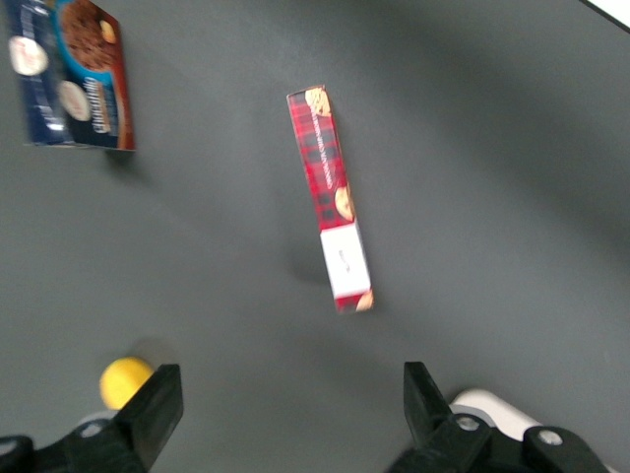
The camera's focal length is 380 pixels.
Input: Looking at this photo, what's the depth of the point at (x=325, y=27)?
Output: 45.2 cm
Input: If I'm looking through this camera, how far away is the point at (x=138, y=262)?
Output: 51.6 cm
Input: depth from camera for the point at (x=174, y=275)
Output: 51.8 cm
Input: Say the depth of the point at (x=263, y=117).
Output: 47.5 cm
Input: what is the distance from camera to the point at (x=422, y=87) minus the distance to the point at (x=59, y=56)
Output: 10.4 cm
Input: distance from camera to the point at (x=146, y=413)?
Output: 12.1 cm
